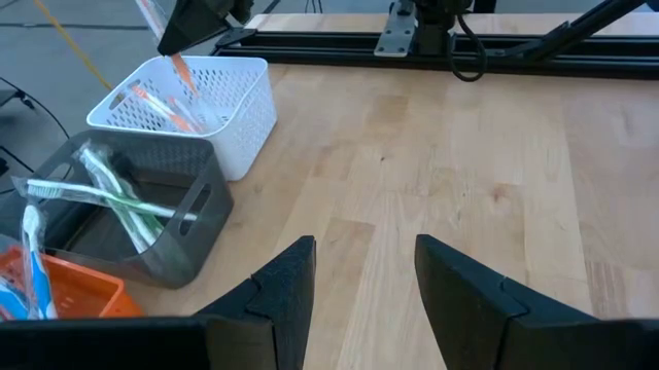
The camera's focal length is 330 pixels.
**Lateral offset, tool tip to the white basket located at (232, 82)? Tell me briefly.**
15.0 centimeters left or so.

**Relative to my fingertips, how far to the side is the toothbrush located at (33, 221)? Tell me briefly.**
Around 29.6 centimeters left.

